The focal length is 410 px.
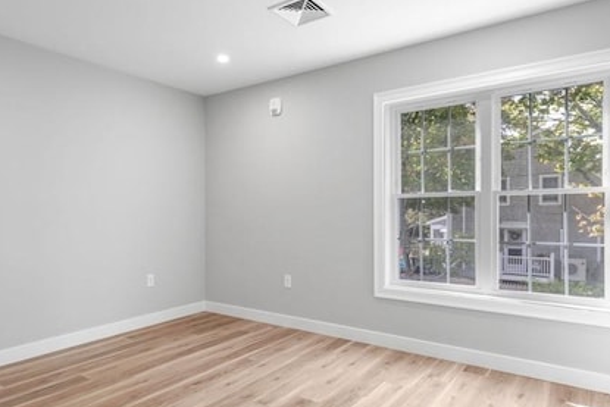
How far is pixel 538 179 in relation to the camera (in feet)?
10.2

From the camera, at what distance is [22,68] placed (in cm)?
330

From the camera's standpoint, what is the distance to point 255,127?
178 inches

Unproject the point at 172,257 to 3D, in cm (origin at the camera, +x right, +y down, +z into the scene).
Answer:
(-148, 61, 451)

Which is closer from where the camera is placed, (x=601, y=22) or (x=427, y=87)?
(x=601, y=22)

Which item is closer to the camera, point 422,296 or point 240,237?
point 422,296

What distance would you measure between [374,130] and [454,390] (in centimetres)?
217

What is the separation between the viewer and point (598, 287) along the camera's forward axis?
2861 millimetres

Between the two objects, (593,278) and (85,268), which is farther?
(85,268)

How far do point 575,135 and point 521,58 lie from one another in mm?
677

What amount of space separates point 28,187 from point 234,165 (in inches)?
79.9

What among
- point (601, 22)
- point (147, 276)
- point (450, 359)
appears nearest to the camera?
point (601, 22)

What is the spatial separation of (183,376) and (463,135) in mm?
2887

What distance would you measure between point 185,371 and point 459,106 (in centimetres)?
302

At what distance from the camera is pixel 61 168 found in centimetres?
354

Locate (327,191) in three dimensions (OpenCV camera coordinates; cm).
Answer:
(21, -11, 400)

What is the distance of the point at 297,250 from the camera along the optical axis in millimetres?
4168

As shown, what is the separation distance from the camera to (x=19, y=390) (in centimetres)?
267

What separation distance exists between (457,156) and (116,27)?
288 cm

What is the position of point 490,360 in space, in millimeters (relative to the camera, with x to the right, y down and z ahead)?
(1392, 1190, 3114)

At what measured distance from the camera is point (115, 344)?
3610mm

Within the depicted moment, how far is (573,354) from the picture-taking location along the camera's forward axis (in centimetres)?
281

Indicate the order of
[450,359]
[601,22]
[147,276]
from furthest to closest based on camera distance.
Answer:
1. [147,276]
2. [450,359]
3. [601,22]
